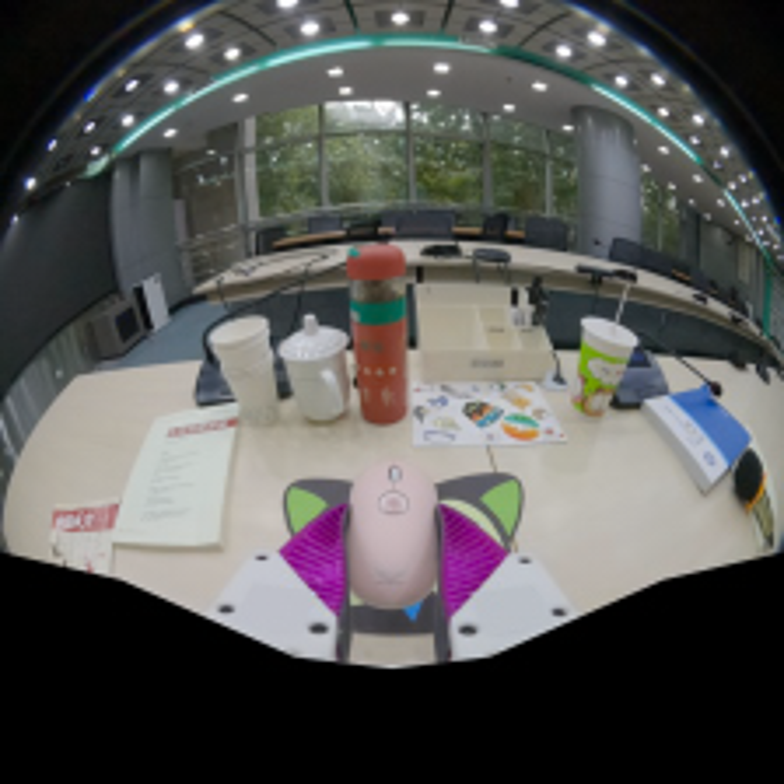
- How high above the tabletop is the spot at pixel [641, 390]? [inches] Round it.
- 1 in
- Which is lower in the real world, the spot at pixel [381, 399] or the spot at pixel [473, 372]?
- the spot at pixel [473, 372]
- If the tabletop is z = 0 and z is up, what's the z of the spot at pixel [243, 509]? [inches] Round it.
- 0 in
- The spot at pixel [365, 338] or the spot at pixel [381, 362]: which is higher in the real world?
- the spot at pixel [365, 338]
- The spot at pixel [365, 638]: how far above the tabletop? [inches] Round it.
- 0 in
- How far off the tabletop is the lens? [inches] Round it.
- 10 in
